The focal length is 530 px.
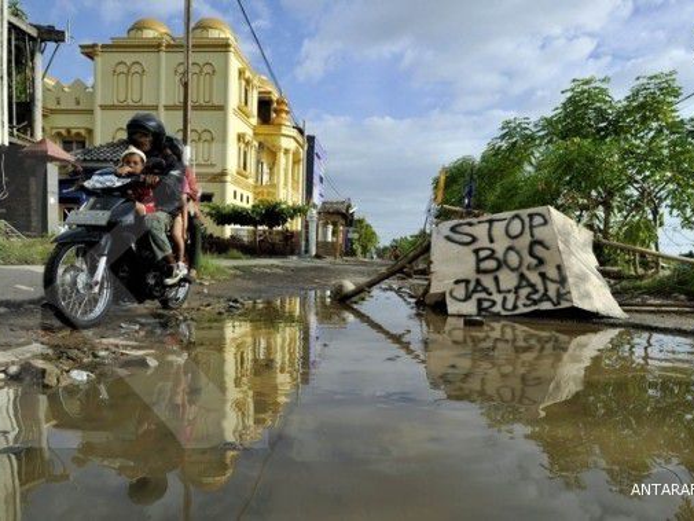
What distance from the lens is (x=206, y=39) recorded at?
30.6 m

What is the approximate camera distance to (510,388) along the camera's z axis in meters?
2.91

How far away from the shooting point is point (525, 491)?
5.32 ft

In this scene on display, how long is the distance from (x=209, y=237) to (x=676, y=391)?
25.4 meters

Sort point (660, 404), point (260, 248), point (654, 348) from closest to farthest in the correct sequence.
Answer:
1. point (660, 404)
2. point (654, 348)
3. point (260, 248)

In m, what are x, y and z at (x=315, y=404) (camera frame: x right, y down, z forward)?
(-0.15, 0.68, 2.53)

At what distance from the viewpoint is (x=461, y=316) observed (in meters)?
6.39

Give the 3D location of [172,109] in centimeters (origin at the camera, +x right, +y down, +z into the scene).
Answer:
(-997, -869, 3127)

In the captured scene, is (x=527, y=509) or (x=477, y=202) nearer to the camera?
(x=527, y=509)

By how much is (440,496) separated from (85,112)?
35.4 meters

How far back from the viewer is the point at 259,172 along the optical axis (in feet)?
123

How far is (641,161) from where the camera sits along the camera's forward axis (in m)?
11.2

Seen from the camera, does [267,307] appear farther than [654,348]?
Yes

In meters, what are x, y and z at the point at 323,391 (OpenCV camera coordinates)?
(-0.12, 0.68, 2.79)

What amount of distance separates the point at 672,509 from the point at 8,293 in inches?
243

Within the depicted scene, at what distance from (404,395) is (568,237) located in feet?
15.1

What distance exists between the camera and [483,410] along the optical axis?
2.48m

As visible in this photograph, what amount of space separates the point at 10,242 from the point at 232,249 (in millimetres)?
14116

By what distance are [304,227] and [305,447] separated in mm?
31684

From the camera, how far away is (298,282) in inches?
452

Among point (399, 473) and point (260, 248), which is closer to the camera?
point (399, 473)

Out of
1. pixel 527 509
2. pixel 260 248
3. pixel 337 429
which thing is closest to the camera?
pixel 527 509

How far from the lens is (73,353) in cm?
341
